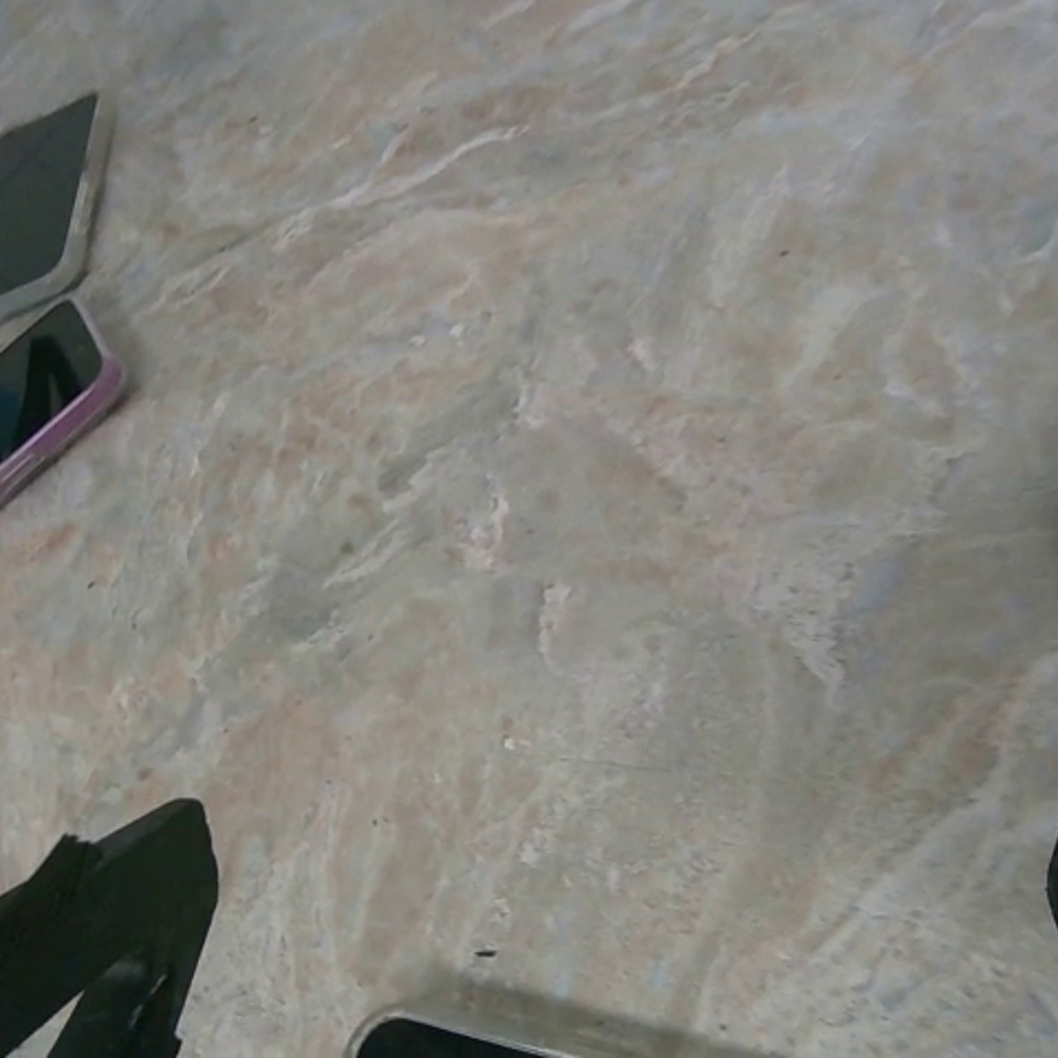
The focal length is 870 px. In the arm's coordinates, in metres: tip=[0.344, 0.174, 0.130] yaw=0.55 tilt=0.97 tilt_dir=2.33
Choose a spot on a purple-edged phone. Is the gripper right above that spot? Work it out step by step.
Purple-edged phone: at (51, 384)
Where the gripper would land: (789, 918)
Gap right in the picture ≈ -0.279 m
Gap up in the picture ≈ 0.203 m
Picture right, in the arm's axes = (cos(yaw), sin(yaw)) = (cos(0.55), sin(0.55)) = (0.853, 0.523)
Picture up, in the arm's axes = (-sin(yaw), cos(yaw)) = (-0.523, 0.853)
Move = gap right × picture right + gap up × picture up = -0.279 × (0.853, 0.523) + 0.203 × (-0.523, 0.853) = (-0.344, 0.027) m
Goal = tip + move = (0.344, 0.174) + (-0.344, 0.027) = (0.000, 0.201) m
Distance to move = √((-0.344)² + 0.027²) = 0.345 m
Lined up (within 0.02 m)? 0.345 ≥ 0.02, so no
